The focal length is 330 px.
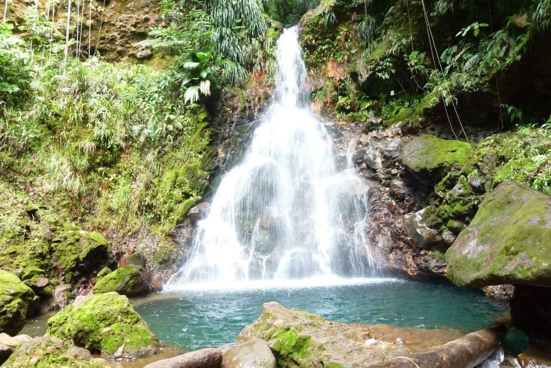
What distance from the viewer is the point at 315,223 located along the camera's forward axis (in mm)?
9219

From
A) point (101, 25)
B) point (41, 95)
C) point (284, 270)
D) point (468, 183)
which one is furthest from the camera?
point (101, 25)

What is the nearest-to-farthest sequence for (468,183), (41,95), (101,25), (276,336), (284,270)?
1. (276,336)
2. (468,183)
3. (284,270)
4. (41,95)
5. (101,25)

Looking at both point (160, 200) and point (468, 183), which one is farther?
point (160, 200)

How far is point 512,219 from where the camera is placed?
3303 mm

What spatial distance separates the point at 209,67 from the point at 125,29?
5546 millimetres

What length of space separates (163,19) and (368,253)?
1341 cm

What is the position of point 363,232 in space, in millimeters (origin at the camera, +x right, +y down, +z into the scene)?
(2367, 1296, 8711)

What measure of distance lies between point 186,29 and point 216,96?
3070 millimetres

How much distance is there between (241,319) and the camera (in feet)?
17.1

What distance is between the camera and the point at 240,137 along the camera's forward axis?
11.8 meters

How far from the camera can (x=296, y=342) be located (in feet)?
11.2

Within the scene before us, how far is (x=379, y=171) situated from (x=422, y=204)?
1615 millimetres

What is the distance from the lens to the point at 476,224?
384cm

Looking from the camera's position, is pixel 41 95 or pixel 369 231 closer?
pixel 369 231

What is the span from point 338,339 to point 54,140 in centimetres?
1005

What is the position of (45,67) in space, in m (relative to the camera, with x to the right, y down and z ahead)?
(-7.82, -3.96, 11.06)

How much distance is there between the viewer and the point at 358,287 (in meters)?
6.96

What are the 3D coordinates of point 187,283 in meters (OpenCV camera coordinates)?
(-2.27, 2.57, 8.41)

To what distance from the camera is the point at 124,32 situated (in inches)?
569

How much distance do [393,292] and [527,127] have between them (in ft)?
14.5

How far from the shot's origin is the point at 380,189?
30.0ft

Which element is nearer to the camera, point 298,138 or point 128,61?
point 298,138
